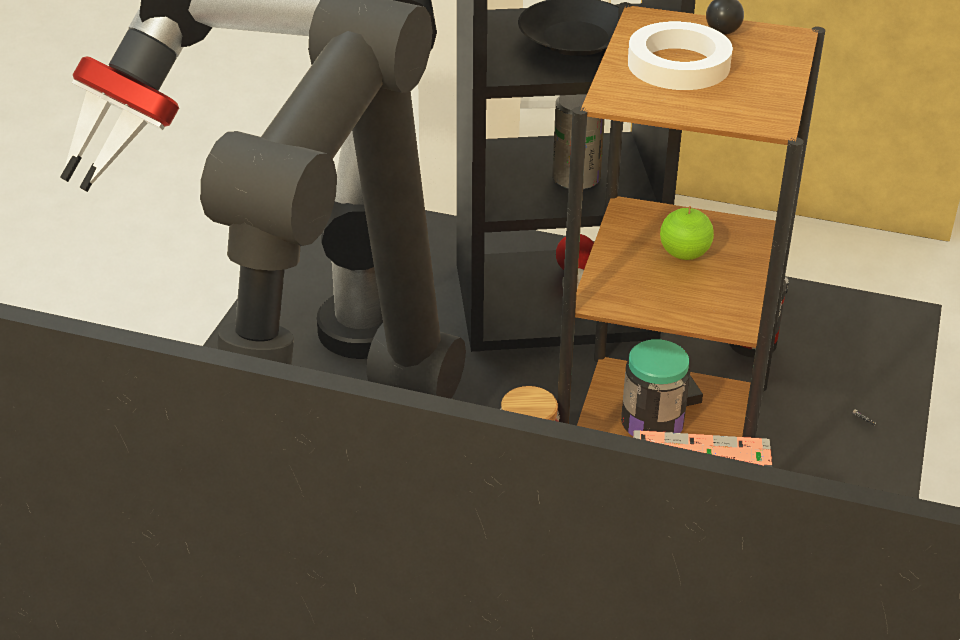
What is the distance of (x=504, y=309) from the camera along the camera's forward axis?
2174mm

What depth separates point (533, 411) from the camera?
1802 millimetres

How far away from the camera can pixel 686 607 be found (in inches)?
52.21

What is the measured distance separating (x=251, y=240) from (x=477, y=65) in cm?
53.8

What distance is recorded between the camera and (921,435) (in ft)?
6.548

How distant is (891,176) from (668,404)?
81.07 inches

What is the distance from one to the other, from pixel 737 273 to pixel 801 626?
23.95 inches

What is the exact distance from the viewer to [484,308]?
2.175m

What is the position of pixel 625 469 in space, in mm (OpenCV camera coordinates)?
(120, 123, 1251)

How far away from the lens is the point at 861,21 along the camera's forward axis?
3559 mm

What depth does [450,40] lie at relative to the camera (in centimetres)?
290.4

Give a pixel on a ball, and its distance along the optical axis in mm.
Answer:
(725, 15), 1698 mm

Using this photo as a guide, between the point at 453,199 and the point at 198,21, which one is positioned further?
the point at 453,199

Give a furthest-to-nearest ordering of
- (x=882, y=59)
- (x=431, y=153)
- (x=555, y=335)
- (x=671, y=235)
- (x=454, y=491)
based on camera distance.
(x=882, y=59), (x=431, y=153), (x=555, y=335), (x=671, y=235), (x=454, y=491)

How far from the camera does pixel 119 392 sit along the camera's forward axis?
54.50 inches

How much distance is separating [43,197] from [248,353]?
2697 mm

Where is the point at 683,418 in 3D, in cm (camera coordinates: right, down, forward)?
(26.4, 12.8, 197.0)
